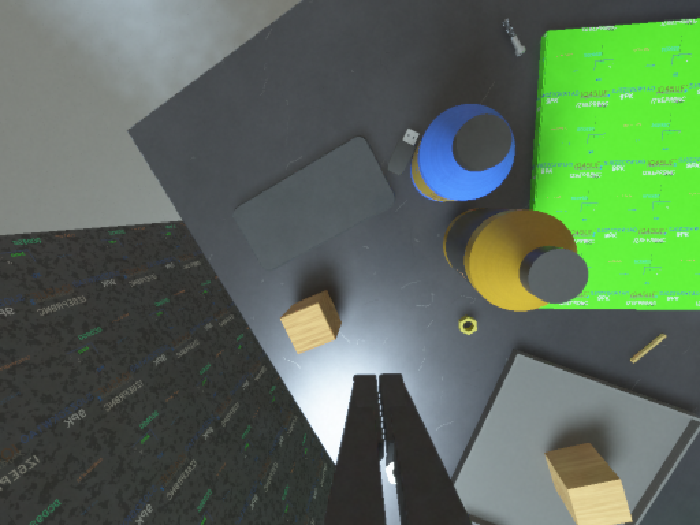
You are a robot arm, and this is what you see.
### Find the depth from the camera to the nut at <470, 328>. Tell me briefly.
Approximately 330 mm.

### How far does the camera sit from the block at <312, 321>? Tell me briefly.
It's 304 mm away.

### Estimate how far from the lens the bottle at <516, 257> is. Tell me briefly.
I'd say 192 mm.

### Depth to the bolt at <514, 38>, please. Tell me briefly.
Roughly 280 mm from the viewpoint.

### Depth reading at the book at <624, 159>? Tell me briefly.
I'd say 283 mm.

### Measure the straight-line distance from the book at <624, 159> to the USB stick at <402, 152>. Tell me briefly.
approx 192 mm

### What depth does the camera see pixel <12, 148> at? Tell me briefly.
1047 mm or so.

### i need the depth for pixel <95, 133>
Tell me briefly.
I'd estimate 1008 mm.

